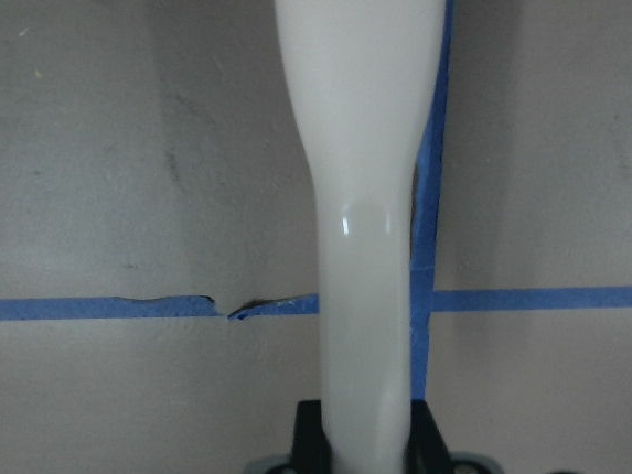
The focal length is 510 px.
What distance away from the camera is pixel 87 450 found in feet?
0.792

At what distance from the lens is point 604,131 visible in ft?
0.589

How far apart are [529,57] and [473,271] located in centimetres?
8.0

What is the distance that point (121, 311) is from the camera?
0.691ft

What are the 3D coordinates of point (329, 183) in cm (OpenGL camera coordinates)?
(0.3, 1.2, -12.0)

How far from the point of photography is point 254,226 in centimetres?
19.5

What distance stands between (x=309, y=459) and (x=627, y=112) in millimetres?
156

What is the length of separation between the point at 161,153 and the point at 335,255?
0.302ft

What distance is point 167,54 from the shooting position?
0.561ft

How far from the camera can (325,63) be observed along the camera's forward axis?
0.112 m

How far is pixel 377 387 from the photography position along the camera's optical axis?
127mm

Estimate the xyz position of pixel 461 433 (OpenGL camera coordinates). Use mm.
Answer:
(68, -92, -236)

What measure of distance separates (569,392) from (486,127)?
0.425ft

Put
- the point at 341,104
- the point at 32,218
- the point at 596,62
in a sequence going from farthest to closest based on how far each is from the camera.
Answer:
the point at 32,218
the point at 596,62
the point at 341,104

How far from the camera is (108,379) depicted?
0.737 ft

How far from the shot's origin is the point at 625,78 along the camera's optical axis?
172mm

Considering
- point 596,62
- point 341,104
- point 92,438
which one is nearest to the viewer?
point 341,104

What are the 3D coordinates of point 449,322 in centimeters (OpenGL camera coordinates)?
(5.6, -3.6, -21.2)

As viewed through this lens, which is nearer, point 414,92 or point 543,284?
point 414,92

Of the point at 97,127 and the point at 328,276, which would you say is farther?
the point at 97,127

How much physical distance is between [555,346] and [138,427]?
0.190 m

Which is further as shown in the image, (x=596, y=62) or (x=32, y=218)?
(x=32, y=218)
